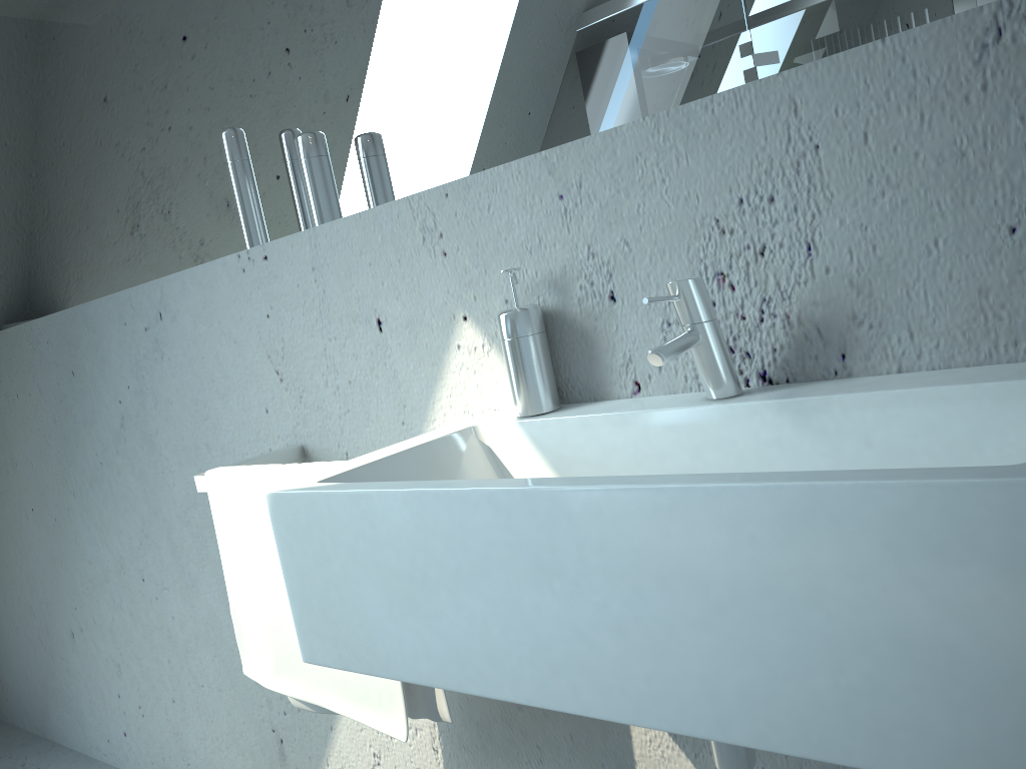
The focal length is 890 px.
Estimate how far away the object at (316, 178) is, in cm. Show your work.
Opposite edges: (310, 131), (328, 222)
Real size ≈ 15.7 cm
Apparent size = √((328 - 310)² + (222 - 131)²) = 93 px
Depth = focal length · real size / apparent size = 890 · 15.7 / 93 = 150.2 cm
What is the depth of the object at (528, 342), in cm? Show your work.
Opposite edges: (511, 268), (539, 415)
Real size ≈ 19.9 cm
Apparent size = √((539 - 511)² + (415 - 268)²) = 150 px
Depth = focal length · real size / apparent size = 890 · 19.9 / 150 = 118.1 cm
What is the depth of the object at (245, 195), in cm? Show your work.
Opposite edges: (231, 127), (258, 245)
Real size ≈ 22.3 cm
Apparent size = √((258 - 231)² + (245 - 127)²) = 121 px
Depth = focal length · real size / apparent size = 890 · 22.3 / 121 = 164.0 cm
